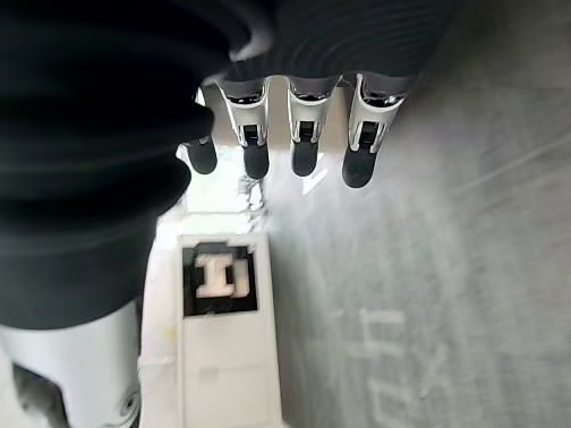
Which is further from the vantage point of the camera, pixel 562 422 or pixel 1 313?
pixel 562 422

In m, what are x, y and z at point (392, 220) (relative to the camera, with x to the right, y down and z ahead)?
(0.325, 0.020, 1.107)

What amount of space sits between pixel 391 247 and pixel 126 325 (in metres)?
1.08

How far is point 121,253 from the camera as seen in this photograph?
7.5 centimetres

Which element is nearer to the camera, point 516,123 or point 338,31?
point 338,31

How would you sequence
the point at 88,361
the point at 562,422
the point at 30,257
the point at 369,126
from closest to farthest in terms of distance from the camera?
the point at 30,257 < the point at 88,361 < the point at 369,126 < the point at 562,422

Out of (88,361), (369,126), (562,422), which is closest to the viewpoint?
(88,361)

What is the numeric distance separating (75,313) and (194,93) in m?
0.08

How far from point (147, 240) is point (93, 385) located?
0.169 feet

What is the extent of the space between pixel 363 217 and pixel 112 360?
1211 millimetres

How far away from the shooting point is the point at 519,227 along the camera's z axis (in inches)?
28.19

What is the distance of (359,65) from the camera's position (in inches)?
3.61

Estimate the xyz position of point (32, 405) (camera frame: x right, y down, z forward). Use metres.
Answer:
(-0.073, 0.056, 0.102)

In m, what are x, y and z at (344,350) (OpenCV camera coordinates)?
(0.230, 0.531, 1.408)

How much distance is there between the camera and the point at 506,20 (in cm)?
72.2

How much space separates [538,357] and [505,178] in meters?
0.34

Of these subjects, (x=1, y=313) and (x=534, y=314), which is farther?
(x=534, y=314)

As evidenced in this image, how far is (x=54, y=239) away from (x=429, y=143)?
0.99 meters

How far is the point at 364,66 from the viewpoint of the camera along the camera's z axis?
0.305 ft

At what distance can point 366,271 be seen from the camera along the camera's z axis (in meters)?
1.25

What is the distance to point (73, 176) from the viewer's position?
2.21 inches

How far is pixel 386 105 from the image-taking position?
159 mm

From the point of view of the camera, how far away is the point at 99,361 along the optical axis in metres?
0.10
